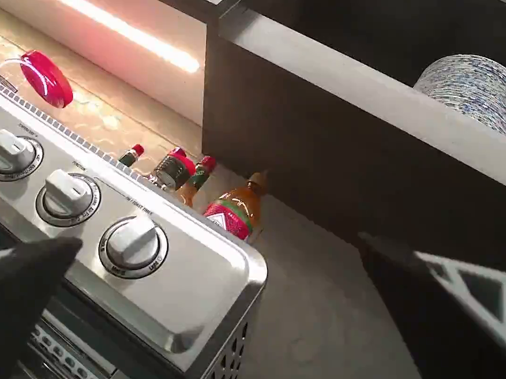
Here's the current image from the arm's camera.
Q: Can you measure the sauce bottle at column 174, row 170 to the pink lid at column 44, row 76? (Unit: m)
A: 0.357 meters
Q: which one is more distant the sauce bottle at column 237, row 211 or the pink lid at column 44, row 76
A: the pink lid
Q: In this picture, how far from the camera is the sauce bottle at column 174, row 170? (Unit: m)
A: 0.590 meters
